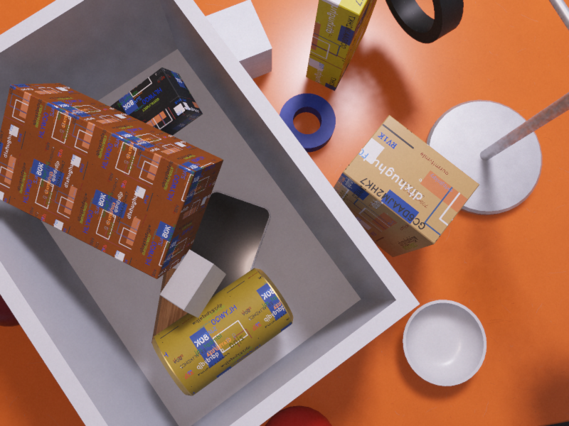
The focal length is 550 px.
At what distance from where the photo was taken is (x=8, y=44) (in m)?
0.45

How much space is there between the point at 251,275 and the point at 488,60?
384 millimetres

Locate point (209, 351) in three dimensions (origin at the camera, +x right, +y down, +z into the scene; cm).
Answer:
(-6.7, 12.3, 48.8)

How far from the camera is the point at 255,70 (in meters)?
0.61

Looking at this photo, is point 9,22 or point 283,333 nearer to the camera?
point 283,333

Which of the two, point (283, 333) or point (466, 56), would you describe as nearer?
point (283, 333)

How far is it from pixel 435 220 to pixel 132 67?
1.215 ft

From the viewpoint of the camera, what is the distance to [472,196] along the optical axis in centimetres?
60.6

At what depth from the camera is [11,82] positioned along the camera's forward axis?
496mm

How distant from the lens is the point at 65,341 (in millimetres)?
442

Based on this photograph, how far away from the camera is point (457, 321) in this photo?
0.59 meters

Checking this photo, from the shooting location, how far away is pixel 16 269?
44.7 cm

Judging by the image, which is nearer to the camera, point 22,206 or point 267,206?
point 22,206

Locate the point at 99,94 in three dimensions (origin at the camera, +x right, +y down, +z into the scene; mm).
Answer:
(-207, -132, 612)

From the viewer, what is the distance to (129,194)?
433 millimetres

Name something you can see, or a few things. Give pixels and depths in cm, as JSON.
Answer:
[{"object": "block", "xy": [193, 284], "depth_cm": 47.5}, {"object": "can", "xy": [222, 331], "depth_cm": 49.2}, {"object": "box", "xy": [402, 189], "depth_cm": 46.0}, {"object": "bowl", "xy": [444, 343], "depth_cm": 59.1}]

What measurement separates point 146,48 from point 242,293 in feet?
0.94

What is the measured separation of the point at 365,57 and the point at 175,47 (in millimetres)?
220
